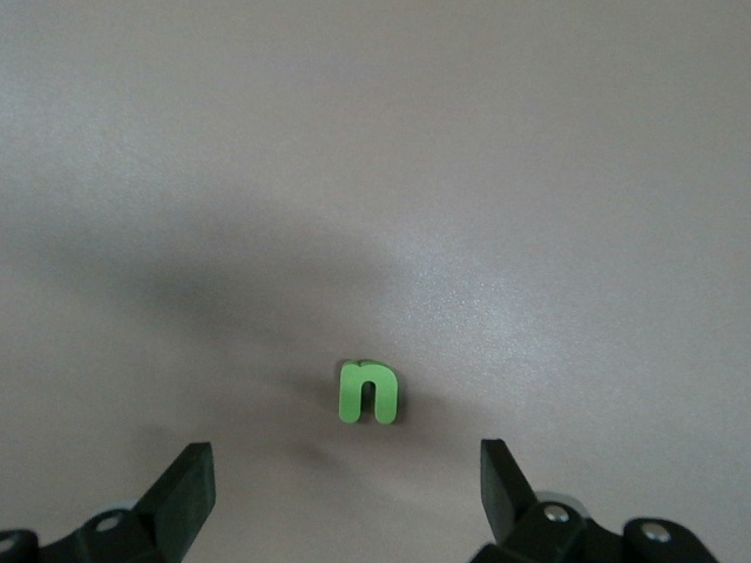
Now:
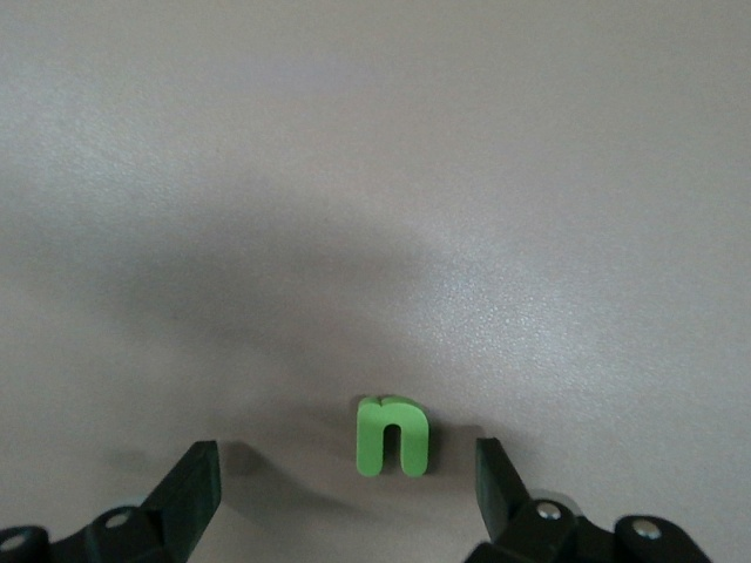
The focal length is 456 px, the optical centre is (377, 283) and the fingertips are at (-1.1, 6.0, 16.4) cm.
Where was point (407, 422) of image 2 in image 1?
[381, 380]
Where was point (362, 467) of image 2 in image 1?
[343, 415]
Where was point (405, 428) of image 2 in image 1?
[379, 385]
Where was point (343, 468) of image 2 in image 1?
[328, 417]
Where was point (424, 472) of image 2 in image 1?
[393, 420]
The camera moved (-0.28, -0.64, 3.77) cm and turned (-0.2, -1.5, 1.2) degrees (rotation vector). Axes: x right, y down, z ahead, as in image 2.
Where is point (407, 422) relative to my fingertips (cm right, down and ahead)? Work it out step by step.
Same point in image 1: (381, 380)
Lens distortion: small
With the camera's turn undone = (381, 380) rotated by (0.2, 1.5, -1.2) degrees = (395, 378)
Shift in y = 378 - 422 = -44 px
Pixels from centre = 378 - 283 = 95 px
Depth = (focal length × move down - pixels from centre × move ahead) / shift = (456 × (-0.64) - 95 × 3.77) / (-44) = (-291.84 - 358.15) / (-44) = -649.99 / (-44) = 14.8 cm
Right of the camera = (x - centre x) × depth / focal length = (407 - 377) × 14.8 / 456 = 1.0 cm
Down from the camera = (y - centre y) × depth / focal length = (422 - 283) × 14.8 / 456 = 4.5 cm
From the fingertips = (right, down, depth) - fingertips = (1.0, 4.5, 14.8) - (-1.1, 6.0, 16.4) = (2.1, -1.5, -1.6) cm
Between the fingers? maybe
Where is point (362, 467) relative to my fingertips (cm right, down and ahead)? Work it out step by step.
Same point in image 1: (343, 415)
Lens distortion: small
With the camera's turn undone = (343, 415) rotated by (0.2, 1.5, -1.2) degrees = (358, 414)
Shift in y = 414 - 467 = -53 px
Pixels from centre = 414 - 283 = 131 px
Depth = (focal length × move down - pixels from centre × move ahead) / shift = (456 × (-0.64) - 131 × 3.77) / (-53) = (-291.84 - 493.87) / (-53) = -785.71 / (-53) = 14.8 cm
Right of the camera = (x - centre x) × depth / focal length = (362 - 377) × 14.8 / 456 = -0.5 cm
Down from the camera = (y - centre y) × depth / focal length = (467 - 283) × 14.8 / 456 = 6.0 cm
From the fingertips = (right, down, depth) - fingertips = (-0.5, 6.0, 14.8) - (-1.1, 6.0, 16.4) = (0.6, 0.0, -1.6) cm
Between the fingers? yes
